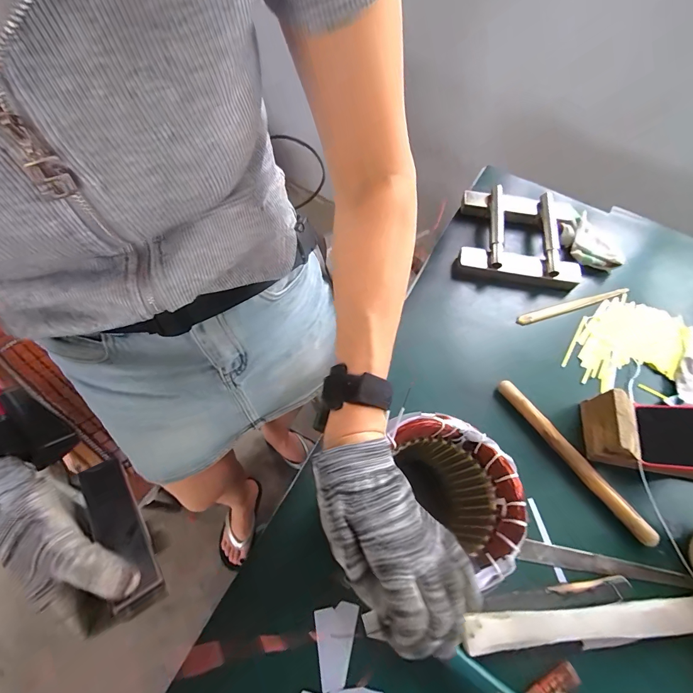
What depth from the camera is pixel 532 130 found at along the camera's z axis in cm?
156.5

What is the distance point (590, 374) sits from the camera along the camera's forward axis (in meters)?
0.535

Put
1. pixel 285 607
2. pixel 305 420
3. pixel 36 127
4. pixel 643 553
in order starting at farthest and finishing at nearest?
pixel 305 420 > pixel 643 553 > pixel 285 607 > pixel 36 127

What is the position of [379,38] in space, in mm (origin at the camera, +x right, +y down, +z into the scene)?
(20, -186, 212)

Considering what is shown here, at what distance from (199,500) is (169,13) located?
26.08 inches

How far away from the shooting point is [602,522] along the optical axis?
44.4 centimetres

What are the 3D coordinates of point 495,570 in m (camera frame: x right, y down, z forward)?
(0.115, 0.172, 0.271)

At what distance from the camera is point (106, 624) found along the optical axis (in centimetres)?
27.5

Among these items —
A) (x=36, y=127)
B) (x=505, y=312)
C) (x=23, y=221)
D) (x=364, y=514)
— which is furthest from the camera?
(x=505, y=312)

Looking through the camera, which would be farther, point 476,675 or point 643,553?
point 643,553

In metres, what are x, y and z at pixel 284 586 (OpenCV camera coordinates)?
(-0.071, 0.276, 0.406)

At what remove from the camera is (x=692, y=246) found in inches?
25.90

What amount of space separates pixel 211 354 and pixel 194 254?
13.3 cm

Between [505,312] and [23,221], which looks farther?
[505,312]

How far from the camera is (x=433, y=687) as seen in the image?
36.5 centimetres

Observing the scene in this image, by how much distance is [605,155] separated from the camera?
1308 mm

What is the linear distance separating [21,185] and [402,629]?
0.296 m

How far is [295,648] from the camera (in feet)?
1.237

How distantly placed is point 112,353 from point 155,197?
21.4 centimetres

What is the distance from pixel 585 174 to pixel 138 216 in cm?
171.7

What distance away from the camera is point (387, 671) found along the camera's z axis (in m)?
0.372

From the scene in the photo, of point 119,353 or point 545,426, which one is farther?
point 545,426

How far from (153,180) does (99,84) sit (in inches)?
1.65
